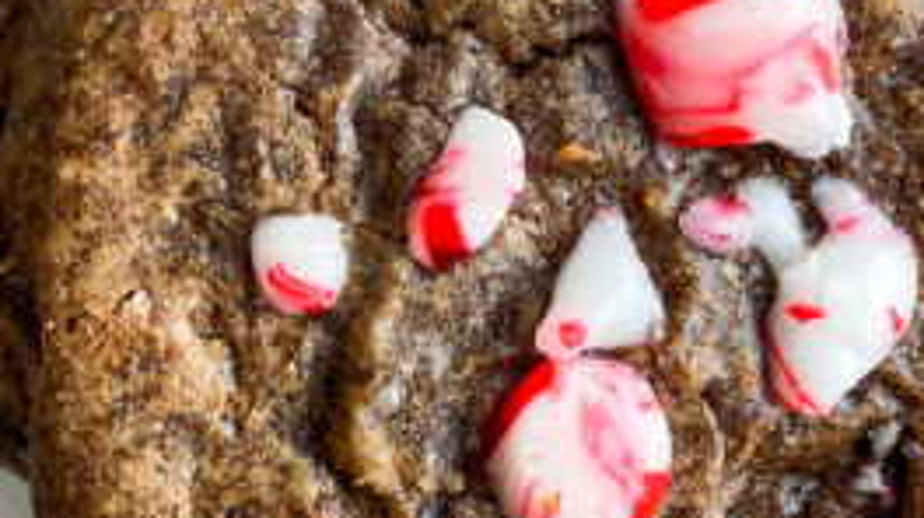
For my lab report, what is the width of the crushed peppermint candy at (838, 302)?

7 mm

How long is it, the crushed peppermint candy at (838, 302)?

12 mm

